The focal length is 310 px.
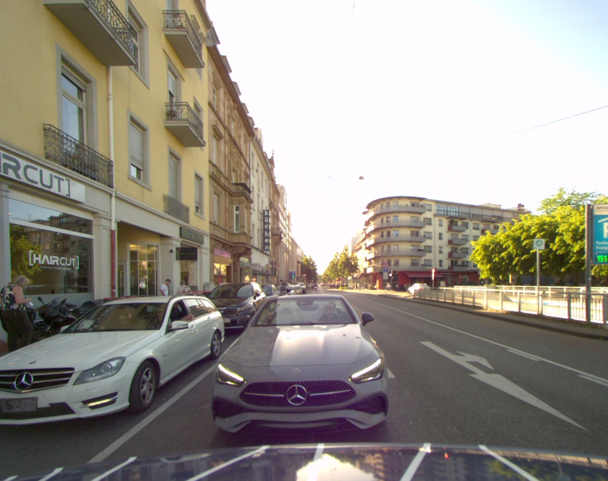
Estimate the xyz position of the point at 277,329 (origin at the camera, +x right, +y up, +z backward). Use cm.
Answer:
(-45, -154, -531)

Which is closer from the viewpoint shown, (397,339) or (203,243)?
(397,339)

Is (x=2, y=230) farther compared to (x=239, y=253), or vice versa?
(x=239, y=253)

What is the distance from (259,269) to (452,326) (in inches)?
1013

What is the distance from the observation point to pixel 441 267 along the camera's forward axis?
63.3m

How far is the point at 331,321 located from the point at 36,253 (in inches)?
470

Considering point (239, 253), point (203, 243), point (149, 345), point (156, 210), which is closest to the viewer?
point (149, 345)

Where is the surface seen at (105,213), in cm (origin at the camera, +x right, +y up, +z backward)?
(-620, 76, -1047)

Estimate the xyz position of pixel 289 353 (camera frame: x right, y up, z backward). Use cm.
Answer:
(-16, -124, -331)

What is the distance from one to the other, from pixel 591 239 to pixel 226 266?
1979 cm

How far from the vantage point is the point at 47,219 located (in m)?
10.5

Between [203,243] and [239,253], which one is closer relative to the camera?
[203,243]

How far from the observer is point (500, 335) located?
9.20m

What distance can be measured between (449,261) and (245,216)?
5315 centimetres

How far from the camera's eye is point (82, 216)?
32.2 feet

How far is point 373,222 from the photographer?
69734 mm

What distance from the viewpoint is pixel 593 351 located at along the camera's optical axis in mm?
7073

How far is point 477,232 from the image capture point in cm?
6806

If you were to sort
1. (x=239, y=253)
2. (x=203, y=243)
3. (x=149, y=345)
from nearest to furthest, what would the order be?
1. (x=149, y=345)
2. (x=203, y=243)
3. (x=239, y=253)

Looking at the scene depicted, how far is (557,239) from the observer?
25.2m

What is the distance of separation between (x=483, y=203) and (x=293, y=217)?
156 ft

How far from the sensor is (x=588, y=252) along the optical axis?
32.2ft

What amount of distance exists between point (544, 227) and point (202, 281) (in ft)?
92.8
